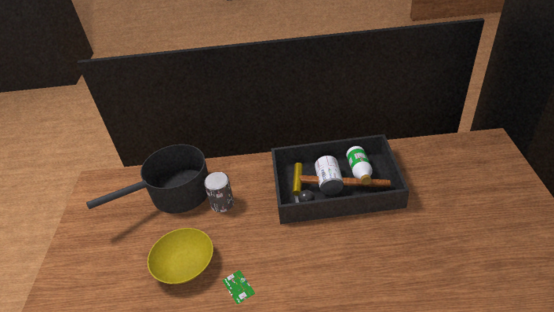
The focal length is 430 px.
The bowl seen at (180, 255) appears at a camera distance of 1.21 metres.
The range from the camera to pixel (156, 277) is 1.11 metres.
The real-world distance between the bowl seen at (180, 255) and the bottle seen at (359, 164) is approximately 0.59 metres.
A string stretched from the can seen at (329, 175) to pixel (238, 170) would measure 0.34 metres.
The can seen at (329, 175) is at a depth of 1.29 metres.
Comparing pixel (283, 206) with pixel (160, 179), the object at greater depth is pixel (160, 179).
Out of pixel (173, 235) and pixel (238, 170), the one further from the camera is pixel (238, 170).
